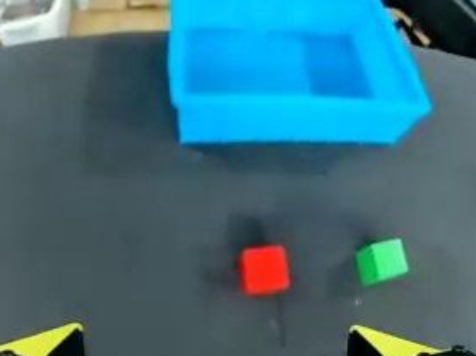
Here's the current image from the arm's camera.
How far should the jaws open to grab the red cube at (266, 272) (inches)?
1.4

Along the viewing direction, how far away is the blue box (inches)?
11.5

Let me know the depth of the green cube at (384, 261). (in inches)
10.5

